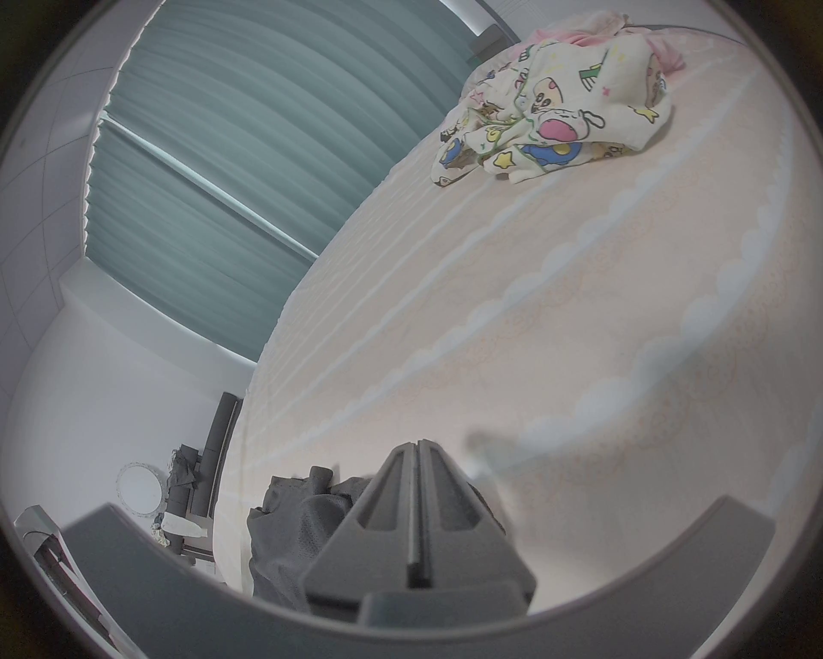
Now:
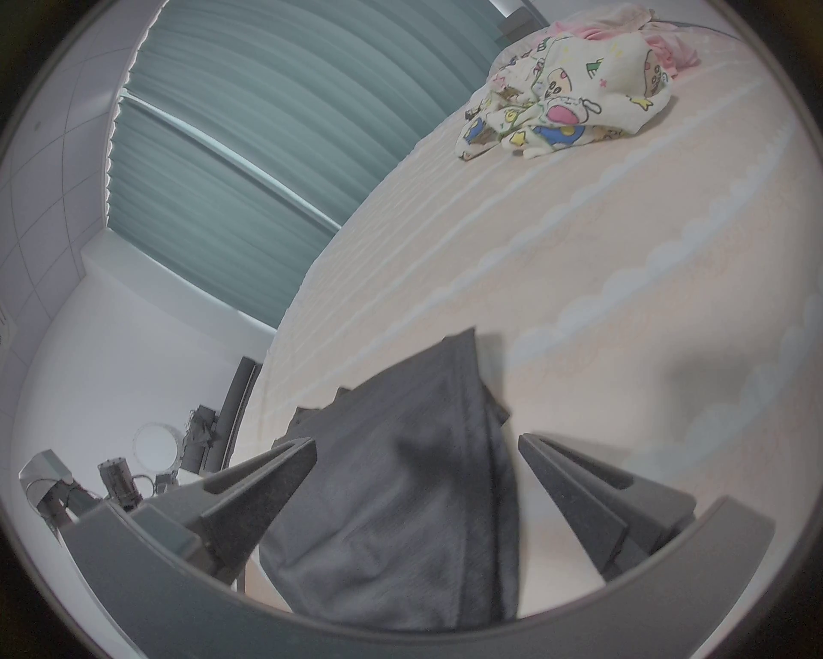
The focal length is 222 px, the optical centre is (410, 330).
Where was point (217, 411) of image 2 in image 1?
[200, 450]
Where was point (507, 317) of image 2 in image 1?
[509, 401]
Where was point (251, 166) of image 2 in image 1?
[226, 195]
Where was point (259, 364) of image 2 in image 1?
[240, 401]
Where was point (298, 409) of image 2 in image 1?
[274, 479]
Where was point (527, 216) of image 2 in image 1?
[523, 257]
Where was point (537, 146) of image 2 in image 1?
[526, 168]
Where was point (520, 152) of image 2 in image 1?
[505, 175]
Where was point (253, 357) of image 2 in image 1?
[234, 392]
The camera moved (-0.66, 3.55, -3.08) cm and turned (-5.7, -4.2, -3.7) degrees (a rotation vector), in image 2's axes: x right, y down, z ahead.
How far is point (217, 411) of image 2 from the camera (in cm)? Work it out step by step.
Same point in image 1: (200, 450)
Lens distortion: too large to triangulate
Estimated depth ~ 167.5 cm
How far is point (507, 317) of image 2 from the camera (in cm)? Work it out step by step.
Same point in image 1: (509, 401)
Lens distortion: small
Without the rotation = (509, 401) rotated by (5.7, 4.2, 3.7) degrees = (522, 386)
Shift in y = 386 - 317 = 69 px
Pixels from centre = 386 - 330 = 56 px
Depth = (focal length * move down - pixels from centre * move ahead) / shift = (222 * 3.55 - 56 * (-3.08)) / 69 = (788.1 - (-172.48)) / 69 = 960.58 / 69 = 13.9 cm
